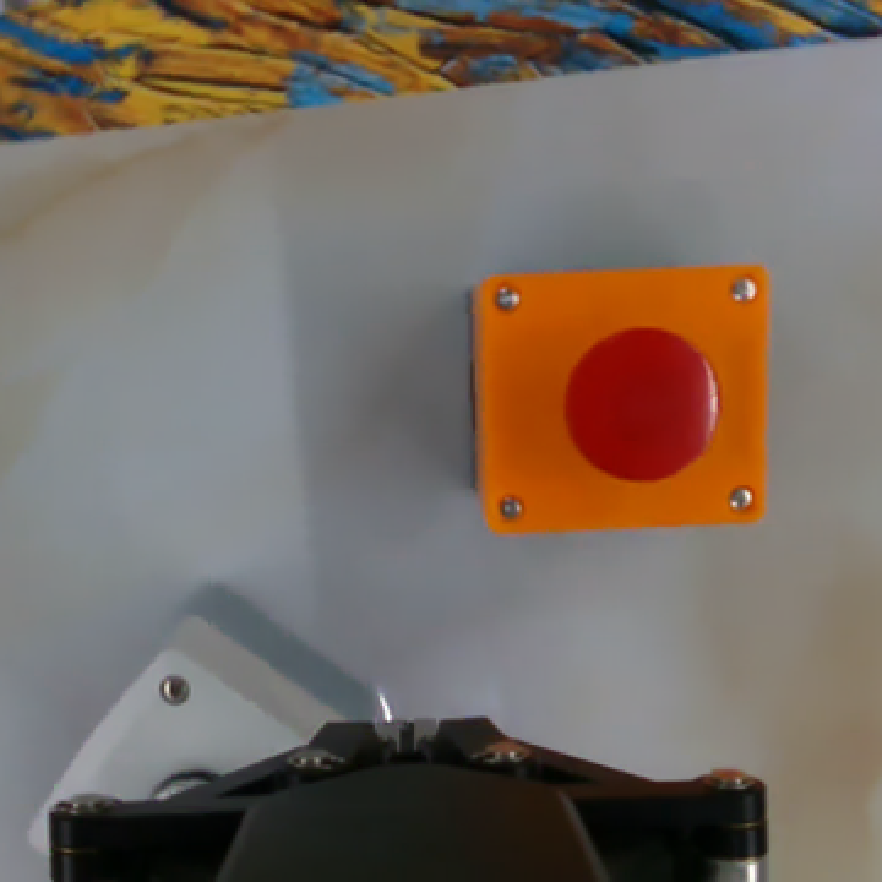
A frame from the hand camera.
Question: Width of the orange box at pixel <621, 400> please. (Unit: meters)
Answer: 0.079

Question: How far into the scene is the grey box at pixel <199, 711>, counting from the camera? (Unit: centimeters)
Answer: 30.5

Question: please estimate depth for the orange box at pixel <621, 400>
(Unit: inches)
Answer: 11.2

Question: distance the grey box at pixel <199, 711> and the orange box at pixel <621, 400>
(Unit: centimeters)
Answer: 14.2

